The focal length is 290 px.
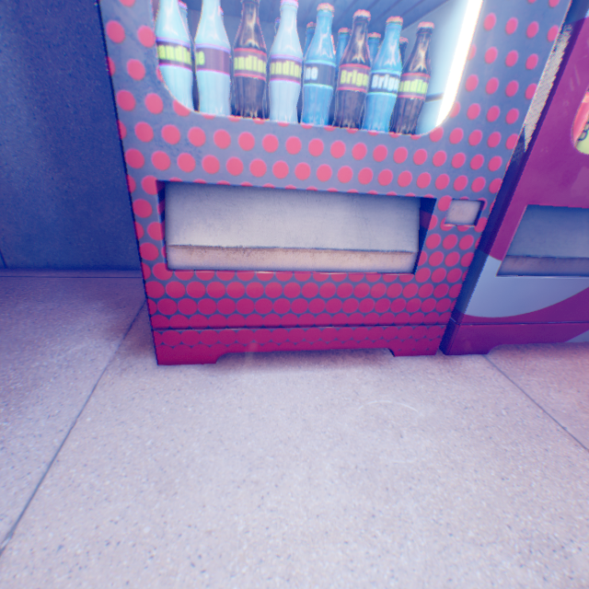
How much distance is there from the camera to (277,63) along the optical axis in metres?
0.83

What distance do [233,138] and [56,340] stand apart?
1.02 m

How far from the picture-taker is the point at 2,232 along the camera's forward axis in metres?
1.53

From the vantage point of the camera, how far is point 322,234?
95cm

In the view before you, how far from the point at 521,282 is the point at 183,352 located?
129 centimetres

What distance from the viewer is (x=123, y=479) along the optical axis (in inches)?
27.8

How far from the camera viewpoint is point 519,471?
2.65 ft

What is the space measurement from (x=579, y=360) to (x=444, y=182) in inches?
43.0

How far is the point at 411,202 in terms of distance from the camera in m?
1.00

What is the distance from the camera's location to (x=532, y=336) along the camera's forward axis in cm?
127

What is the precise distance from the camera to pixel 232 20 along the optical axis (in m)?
1.21

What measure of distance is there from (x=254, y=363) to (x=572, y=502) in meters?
0.97

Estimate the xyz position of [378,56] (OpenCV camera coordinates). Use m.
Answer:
(0.25, -0.71, 0.88)

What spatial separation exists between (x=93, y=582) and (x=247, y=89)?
1.18 m

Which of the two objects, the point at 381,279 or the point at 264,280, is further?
the point at 381,279

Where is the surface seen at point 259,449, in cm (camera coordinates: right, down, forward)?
(-10, 42, 80)

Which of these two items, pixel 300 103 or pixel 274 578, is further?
pixel 300 103

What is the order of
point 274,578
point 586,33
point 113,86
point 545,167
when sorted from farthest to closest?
1. point 545,167
2. point 586,33
3. point 113,86
4. point 274,578

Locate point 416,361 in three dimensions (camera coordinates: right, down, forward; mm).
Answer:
(496, 271, 1198)

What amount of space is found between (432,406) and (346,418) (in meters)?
0.31

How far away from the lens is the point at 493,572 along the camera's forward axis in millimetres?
606

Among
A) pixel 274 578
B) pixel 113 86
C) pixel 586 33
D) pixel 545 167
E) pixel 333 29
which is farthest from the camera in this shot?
pixel 333 29

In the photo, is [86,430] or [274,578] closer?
[274,578]
